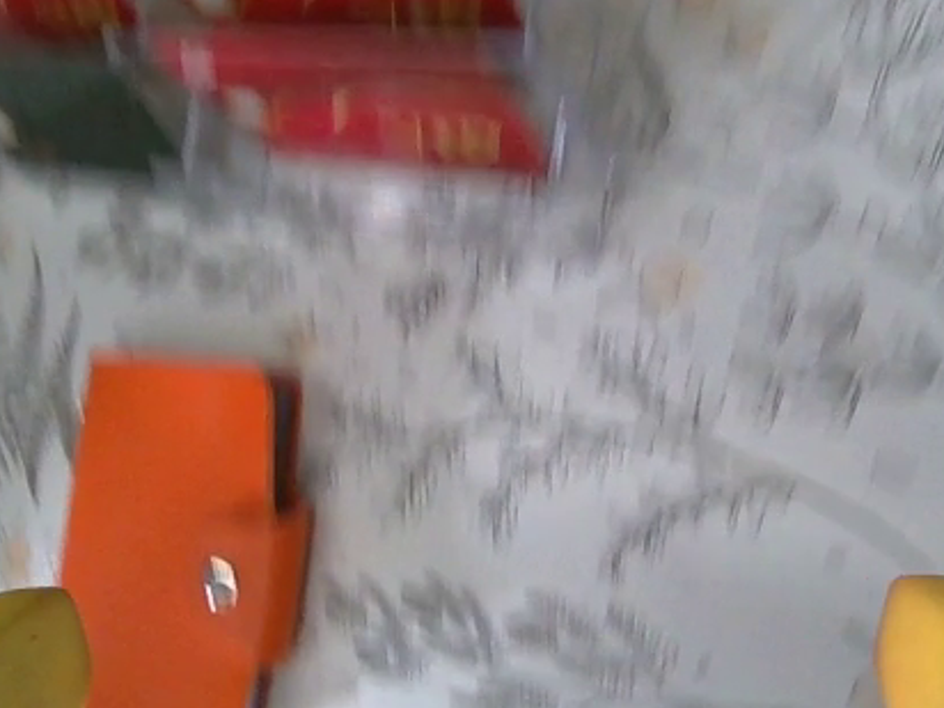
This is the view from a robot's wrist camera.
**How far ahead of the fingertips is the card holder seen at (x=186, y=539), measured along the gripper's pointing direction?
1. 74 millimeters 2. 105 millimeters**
2. 105 millimeters

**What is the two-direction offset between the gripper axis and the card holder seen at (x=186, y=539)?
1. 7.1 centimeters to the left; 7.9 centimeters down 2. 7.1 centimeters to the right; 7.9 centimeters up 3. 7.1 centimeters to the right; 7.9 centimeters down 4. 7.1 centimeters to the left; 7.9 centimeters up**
1. 7.1 centimeters to the left; 7.9 centimeters down

